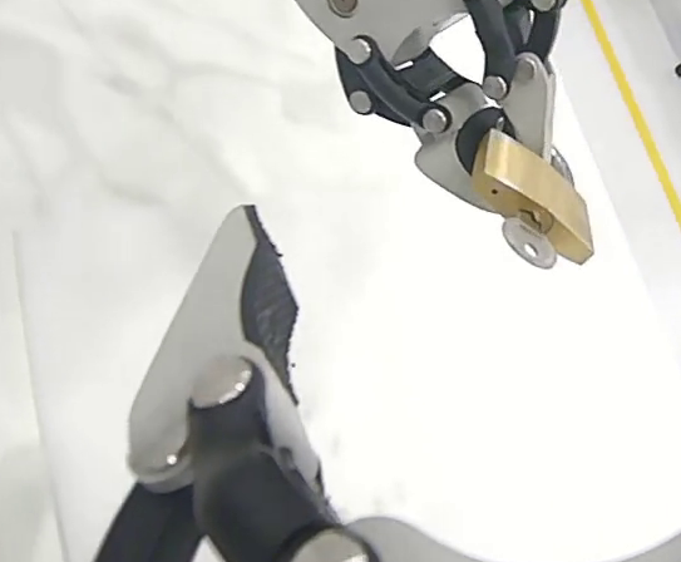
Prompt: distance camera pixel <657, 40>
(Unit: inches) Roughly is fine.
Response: Somewhere near 93 in.

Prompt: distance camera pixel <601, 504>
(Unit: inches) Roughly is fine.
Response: Close to 14 in.

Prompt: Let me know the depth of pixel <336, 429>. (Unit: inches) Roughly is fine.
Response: Depth: 12 in.

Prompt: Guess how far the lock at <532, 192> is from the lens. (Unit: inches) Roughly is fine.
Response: The depth is 7 in.

